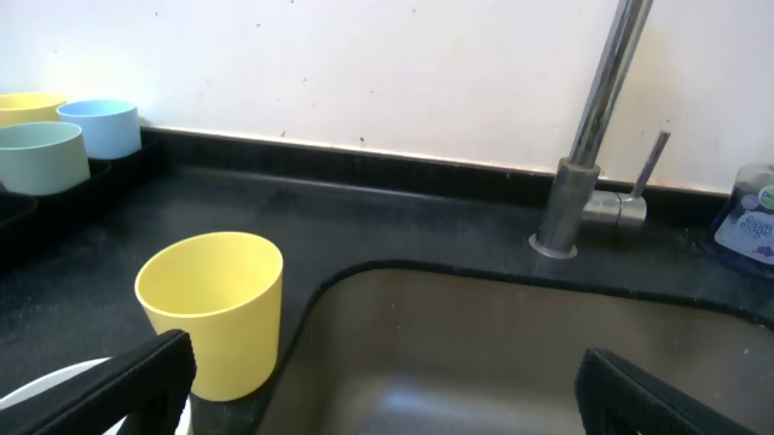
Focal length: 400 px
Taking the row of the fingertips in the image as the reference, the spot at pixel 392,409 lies below it.
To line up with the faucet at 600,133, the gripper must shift right.
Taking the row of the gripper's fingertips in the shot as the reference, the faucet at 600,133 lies above it.
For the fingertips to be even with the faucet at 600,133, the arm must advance 28 centimetres.
